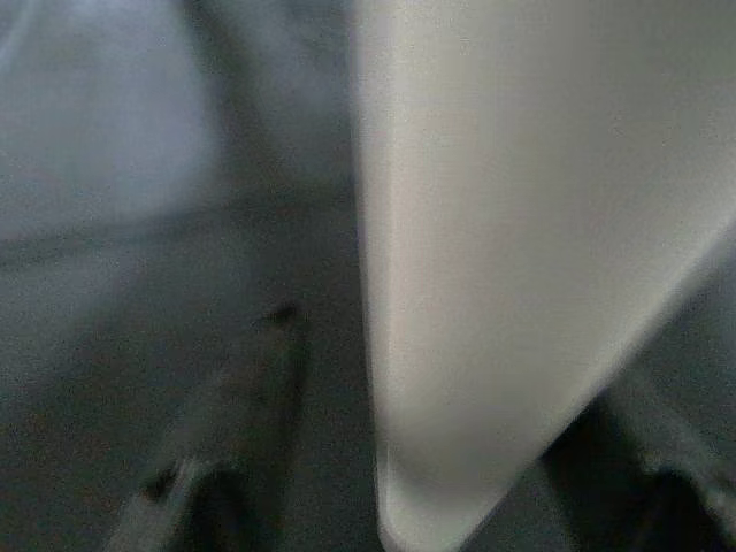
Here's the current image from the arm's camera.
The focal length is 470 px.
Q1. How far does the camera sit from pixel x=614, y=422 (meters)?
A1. 0.062m

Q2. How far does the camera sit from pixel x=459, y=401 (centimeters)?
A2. 6.2cm

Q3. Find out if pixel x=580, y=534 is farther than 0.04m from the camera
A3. yes

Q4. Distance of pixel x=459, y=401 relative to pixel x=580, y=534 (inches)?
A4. 1.1in

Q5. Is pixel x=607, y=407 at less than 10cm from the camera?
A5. yes

